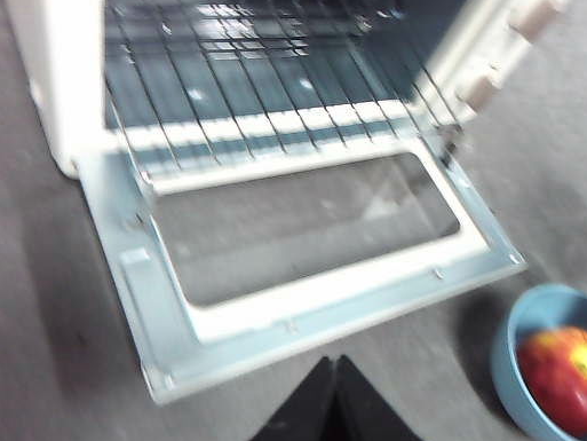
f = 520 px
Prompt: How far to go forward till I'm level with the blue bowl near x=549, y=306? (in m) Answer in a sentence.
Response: Along the tool axis, the blue bowl near x=549, y=306 sits beyond the tool tip by 0.253 metres.

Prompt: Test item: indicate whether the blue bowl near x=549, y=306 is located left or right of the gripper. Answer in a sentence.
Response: Relative to the gripper, the blue bowl near x=549, y=306 is on the right.

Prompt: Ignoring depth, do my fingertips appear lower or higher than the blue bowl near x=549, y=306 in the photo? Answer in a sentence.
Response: The fingertips are lower in the photo.

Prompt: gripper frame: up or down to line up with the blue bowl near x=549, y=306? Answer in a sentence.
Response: To aim directly at the blue bowl near x=549, y=306, the end effector must shift, in its own frame, down.

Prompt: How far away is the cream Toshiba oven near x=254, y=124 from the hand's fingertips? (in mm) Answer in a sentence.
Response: Measured from the fingertips, the cream Toshiba oven near x=254, y=124 is 283 millimetres away.

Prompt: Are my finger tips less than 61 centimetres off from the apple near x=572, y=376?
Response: Yes

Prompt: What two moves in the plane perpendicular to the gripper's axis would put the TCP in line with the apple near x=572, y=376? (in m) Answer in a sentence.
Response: The sideways and vertical offset from the gripper's axis to the apple near x=572, y=376 is 0.158 metres right and 0.135 metres down.

